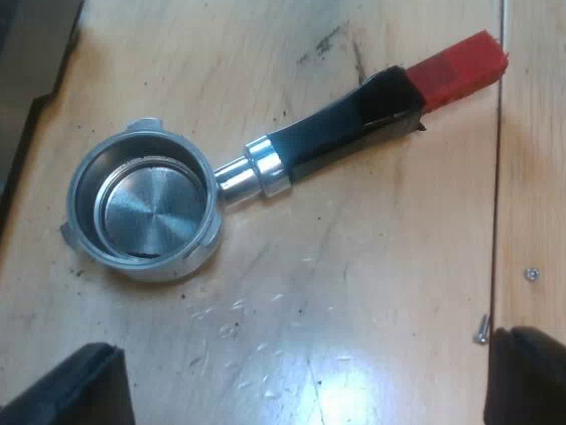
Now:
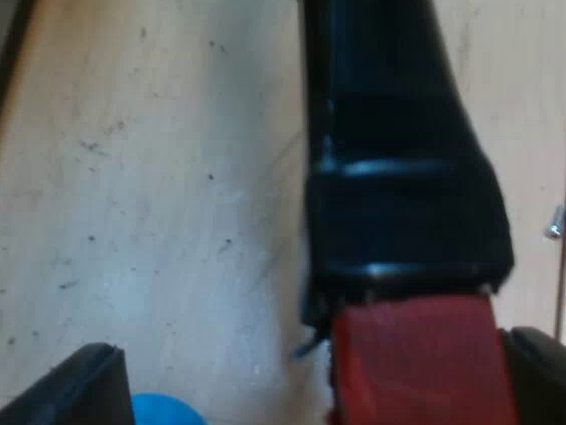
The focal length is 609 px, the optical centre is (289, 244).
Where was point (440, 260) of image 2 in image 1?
moved
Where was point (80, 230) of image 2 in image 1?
[68, 348]
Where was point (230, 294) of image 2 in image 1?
[200, 403]
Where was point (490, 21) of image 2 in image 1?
[421, 155]
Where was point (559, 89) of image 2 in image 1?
[481, 212]
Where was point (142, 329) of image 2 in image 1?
out of view
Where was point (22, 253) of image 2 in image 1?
[17, 371]
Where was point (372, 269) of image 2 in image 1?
moved
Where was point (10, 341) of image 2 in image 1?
out of view
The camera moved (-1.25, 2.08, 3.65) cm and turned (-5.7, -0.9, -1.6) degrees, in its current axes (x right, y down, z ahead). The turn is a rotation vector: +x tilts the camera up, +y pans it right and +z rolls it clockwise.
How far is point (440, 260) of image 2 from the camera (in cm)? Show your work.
In image 1: it moved, so can't triangulate
Depth ≈ 9.0 cm
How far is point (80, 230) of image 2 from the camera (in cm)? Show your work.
In image 1: (68, 348)
Lens distortion: small
With the camera's turn undone = (68, 348) rotated by (5.7, 0.9, 1.6) degrees = (79, 280)
Disparity in y = 280 - 230 = 50 px
Pixels from centre = 280 - 244 = 36 px
Depth = (focal length × move down - pixels from centre × move ahead) / disparity = (609 × 2.08 - 36 × 3.65) / 50 = (1266.72 - 131.4) / 50 = 1135.32 / 50 = 22.7 cm
